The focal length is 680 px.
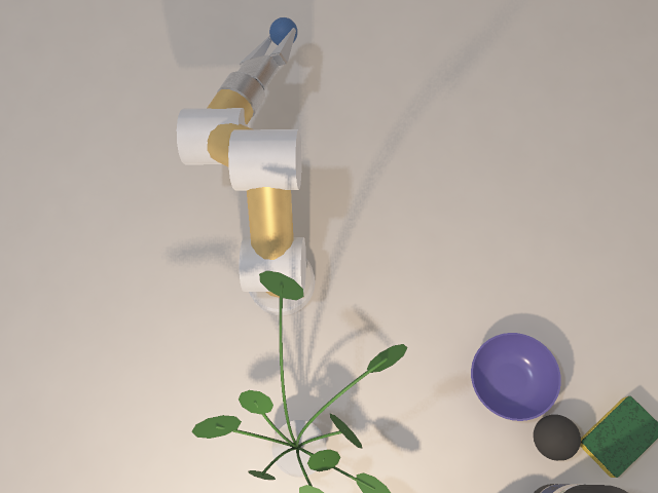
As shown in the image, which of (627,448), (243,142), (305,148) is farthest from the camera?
(305,148)

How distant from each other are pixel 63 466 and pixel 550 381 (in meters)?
0.784

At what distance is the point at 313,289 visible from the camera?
3.715 feet

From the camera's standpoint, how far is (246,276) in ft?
3.332

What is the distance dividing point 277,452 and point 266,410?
26.3cm

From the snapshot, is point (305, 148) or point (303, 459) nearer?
point (303, 459)

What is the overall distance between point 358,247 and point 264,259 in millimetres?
218

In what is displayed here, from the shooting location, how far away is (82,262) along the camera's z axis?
1.190 metres

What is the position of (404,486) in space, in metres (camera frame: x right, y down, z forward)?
(0.115, 0.367, 1.043)

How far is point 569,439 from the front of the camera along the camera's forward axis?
0.991 metres

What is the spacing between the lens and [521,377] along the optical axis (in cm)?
108.3

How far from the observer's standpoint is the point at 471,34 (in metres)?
1.297

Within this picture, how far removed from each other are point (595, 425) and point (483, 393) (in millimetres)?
169

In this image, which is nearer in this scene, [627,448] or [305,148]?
[627,448]

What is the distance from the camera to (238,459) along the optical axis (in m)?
1.067

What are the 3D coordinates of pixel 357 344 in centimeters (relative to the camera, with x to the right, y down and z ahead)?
(4.6, 16.1, 111.7)

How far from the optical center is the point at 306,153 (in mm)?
1235

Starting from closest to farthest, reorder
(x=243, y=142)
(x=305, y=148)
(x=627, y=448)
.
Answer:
(x=243, y=142), (x=627, y=448), (x=305, y=148)

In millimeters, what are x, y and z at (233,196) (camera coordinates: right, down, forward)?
(-172, -90, 1215)

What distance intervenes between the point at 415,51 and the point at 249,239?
525 mm

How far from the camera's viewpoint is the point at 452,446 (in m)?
1.058

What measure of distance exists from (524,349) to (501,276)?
12.9cm
